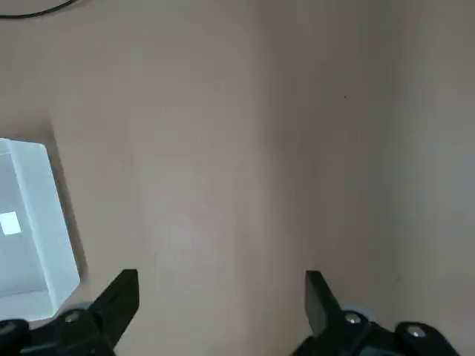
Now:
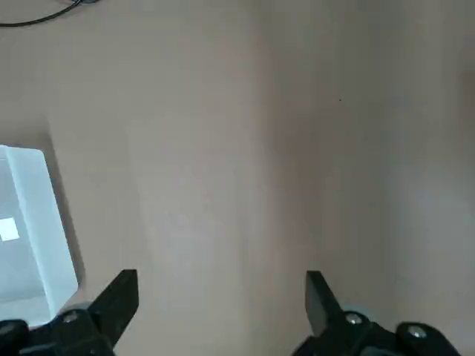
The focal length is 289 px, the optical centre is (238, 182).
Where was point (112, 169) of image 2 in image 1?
[114, 164]
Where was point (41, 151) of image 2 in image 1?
[43, 145]
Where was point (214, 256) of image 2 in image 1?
[215, 252]
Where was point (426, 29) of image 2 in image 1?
[433, 26]
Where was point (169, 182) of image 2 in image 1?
[171, 177]
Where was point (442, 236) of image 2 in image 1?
[445, 235]
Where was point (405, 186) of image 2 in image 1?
[409, 185]
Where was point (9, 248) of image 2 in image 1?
[10, 242]
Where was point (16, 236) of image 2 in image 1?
[18, 230]
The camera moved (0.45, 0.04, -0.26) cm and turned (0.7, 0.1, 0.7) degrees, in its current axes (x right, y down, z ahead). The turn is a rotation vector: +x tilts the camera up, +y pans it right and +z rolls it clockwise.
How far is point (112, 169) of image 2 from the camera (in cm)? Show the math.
Same point in image 1: (114, 164)
Lens distortion: small
With the camera's turn undone = (114, 164) rotated by (-0.7, -0.1, -0.7) degrees = (113, 169)
Parallax in x = 113 - 112 = 1 px, too small to triangulate
Depth ≈ 57.8 cm
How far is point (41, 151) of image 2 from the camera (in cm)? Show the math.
Same point in image 1: (43, 145)
Lens distortion: small
With the camera's turn undone = (43, 145) rotated by (-0.7, -0.1, -0.7) degrees = (42, 151)
Parallax in x = 42 - 41 = 1 px, too small to triangulate
Depth ≈ 56.3 cm
